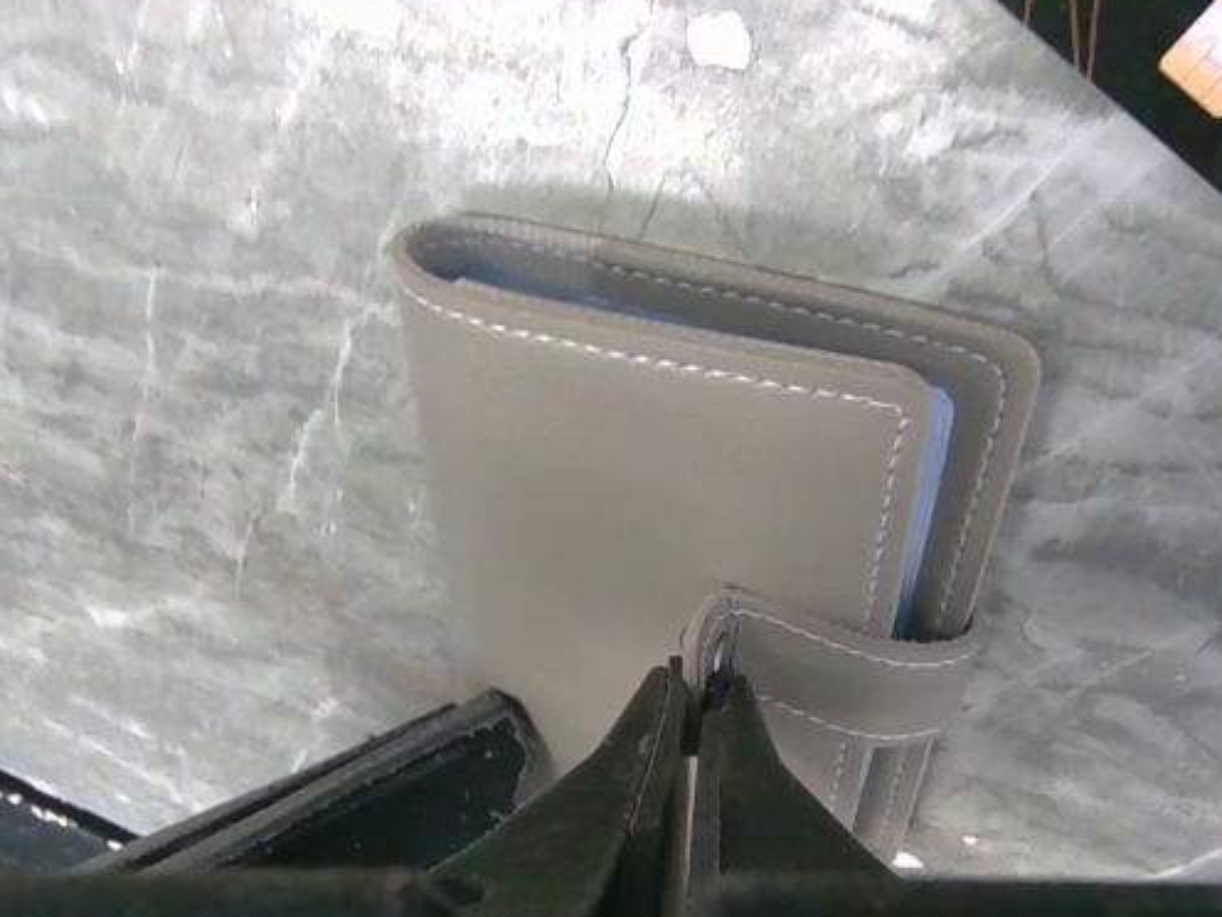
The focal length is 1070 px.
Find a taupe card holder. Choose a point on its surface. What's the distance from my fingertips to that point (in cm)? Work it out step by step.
Where the fingertips would meet: at (699, 689), depth ≈ 14.9 cm
Taupe card holder: at (725, 435), depth ≈ 13.2 cm
Forward = object depth − fingertip depth = 13.2 − 14.9 = -1.7 cm
Right of the fingertips ≈ 0.4 cm
Down from the fingertips ≈ -3.3 cm
Distance = √(forward² + right² + down²) = √((-1.7)² + 0.4² + (-3.3)²) = 3.7 cm
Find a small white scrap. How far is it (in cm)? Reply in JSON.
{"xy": [718, 35], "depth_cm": 11.8}
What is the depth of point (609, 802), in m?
0.093
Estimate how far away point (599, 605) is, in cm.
15.6
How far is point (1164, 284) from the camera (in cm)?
12.1
